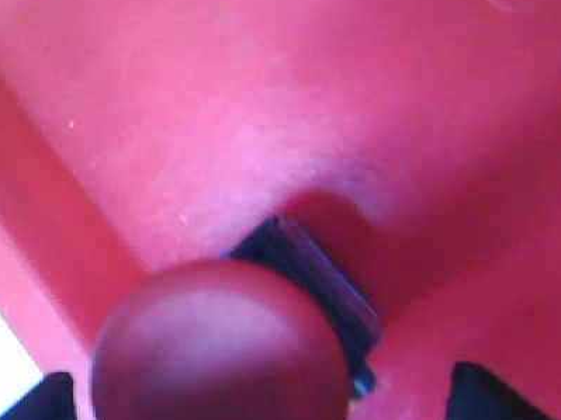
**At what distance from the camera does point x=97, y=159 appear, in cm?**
18.3 centimetres

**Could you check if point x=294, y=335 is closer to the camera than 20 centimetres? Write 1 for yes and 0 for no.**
1

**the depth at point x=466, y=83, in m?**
0.167 metres

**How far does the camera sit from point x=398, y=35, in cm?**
16.9 centimetres

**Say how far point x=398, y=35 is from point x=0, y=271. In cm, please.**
10.8 centimetres

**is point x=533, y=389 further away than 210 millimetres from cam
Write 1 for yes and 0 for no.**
0

